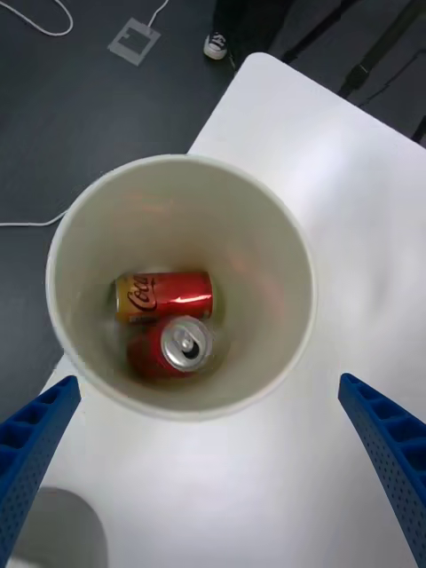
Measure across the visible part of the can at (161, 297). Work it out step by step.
True size ≈ 12.0 cm
Endpoints: (116, 299), (213, 295)
Apparent size = √((213 - 116)² + (299 - 295)²) = 97 px
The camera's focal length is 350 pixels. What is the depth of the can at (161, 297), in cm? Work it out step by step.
Depth = focal length · true size / apparent size = 350 · 12.0 / 97 = 43.3 cm
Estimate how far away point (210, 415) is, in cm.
24.3
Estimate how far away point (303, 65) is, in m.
1.857
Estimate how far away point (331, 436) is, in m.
0.497
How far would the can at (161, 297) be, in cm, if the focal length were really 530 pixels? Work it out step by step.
Depth = focal length · true size / apparent size = 530 · 12.0 / 97 = 65.6 cm
